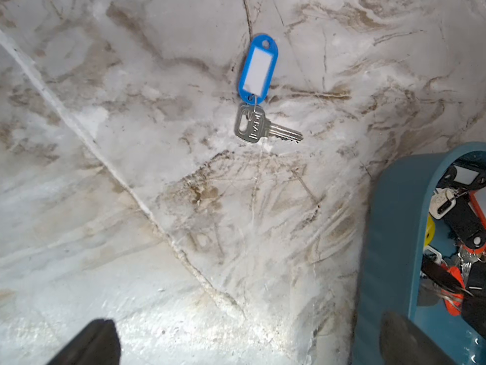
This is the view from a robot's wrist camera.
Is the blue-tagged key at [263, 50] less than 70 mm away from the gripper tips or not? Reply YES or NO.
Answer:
NO
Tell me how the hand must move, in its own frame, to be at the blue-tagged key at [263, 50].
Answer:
9 mm to the right; 38 mm up; 173 mm forward
